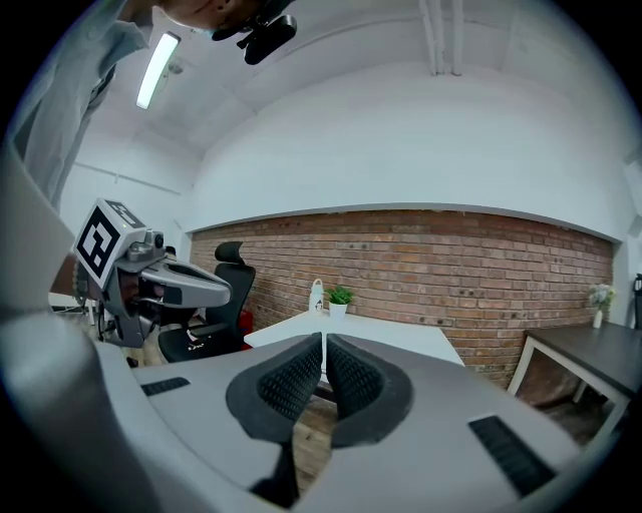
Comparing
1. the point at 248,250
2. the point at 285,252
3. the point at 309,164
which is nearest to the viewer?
the point at 309,164

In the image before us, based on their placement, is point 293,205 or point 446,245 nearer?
point 446,245

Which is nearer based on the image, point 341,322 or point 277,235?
point 341,322

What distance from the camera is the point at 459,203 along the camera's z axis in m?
0.630

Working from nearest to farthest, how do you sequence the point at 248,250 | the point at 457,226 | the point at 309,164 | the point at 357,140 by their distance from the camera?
the point at 457,226
the point at 357,140
the point at 309,164
the point at 248,250

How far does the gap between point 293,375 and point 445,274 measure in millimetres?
997

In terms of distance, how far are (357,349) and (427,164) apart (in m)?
1.049

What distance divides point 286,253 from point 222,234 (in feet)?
3.776

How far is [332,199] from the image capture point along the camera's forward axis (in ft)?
3.098

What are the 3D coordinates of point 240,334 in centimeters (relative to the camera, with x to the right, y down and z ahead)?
(-62.2, 57.7, 96.9)

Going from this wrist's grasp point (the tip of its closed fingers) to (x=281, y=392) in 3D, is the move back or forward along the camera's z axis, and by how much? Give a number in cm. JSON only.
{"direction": "back", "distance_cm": 4.8}

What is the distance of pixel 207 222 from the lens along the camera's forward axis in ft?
5.619

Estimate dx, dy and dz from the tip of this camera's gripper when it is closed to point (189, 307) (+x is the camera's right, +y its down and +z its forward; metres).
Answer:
(-0.140, 0.002, 0.021)

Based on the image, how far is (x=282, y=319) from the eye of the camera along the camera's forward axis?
1198 mm

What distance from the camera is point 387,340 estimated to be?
0.619 m

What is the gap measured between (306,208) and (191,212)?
8.141ft

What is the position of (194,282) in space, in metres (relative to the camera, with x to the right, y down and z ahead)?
(-0.144, 0.028, 0.137)

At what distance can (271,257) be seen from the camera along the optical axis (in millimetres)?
1313

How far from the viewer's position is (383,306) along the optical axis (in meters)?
0.882

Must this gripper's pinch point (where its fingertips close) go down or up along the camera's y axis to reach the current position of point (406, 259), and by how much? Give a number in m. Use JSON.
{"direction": "up", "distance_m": 0.039}

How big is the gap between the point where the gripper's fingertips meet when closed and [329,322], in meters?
0.776

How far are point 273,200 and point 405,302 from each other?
4.000 feet

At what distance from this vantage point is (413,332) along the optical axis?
692 millimetres

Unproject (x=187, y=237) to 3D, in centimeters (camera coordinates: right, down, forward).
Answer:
(-250.2, -34.4, 219.9)

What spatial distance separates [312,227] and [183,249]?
2657 mm

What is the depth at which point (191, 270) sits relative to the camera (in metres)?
0.172

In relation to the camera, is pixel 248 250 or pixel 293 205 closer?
pixel 293 205
